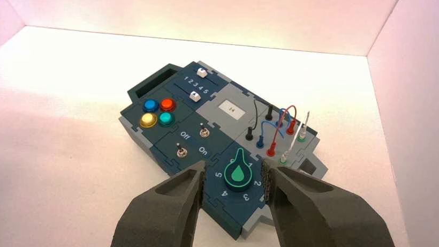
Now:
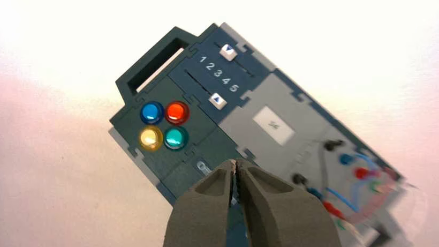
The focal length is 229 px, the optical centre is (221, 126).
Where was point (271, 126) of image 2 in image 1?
[230, 110]
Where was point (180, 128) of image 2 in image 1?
[169, 113]
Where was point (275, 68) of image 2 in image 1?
[231, 80]
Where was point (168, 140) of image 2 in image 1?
[161, 120]
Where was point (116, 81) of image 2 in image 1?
[128, 91]
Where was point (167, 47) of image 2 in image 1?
[163, 73]
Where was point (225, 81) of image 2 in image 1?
[200, 88]
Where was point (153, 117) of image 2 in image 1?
[152, 107]
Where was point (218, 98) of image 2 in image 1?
[195, 93]
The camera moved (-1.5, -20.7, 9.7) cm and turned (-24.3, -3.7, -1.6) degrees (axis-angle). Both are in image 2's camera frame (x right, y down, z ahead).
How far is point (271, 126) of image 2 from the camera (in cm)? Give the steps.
Match in image 1: (230, 110)
Lens distortion: small
With the camera's turn undone = (230, 110) rotated by (24.3, 3.7, 1.6) degrees = (249, 3)
Parallax in y = 3 - 126 = -123 px
Pixels from centre = 3 - 126 = -123 px
Depth = (focal length * move down - pixels from centre * move ahead) / parallax = (229 * (-20.7) - (-123) * 9.7) / (-123) = (-4740.3 - (-1193.1)) / (-123) = -3547.2 / (-123) = 28.8 cm
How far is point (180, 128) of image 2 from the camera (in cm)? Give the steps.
Match in image 1: (169, 113)
Lens distortion: small
With the camera's turn undone = (169, 113) rotated by (24.3, 3.7, 1.6) degrees = (181, 6)
Parallax in y = 6 - 128 = -122 px
Pixels from centre = 6 - 126 = -120 px
Depth = (focal length * move down - pixels from centre * move ahead) / parallax = (229 * (-20.7) - (-120) * 9.7) / (-122) = (-4740.3 - (-1164)) / (-122) = -3576.3 / (-122) = 29.3 cm
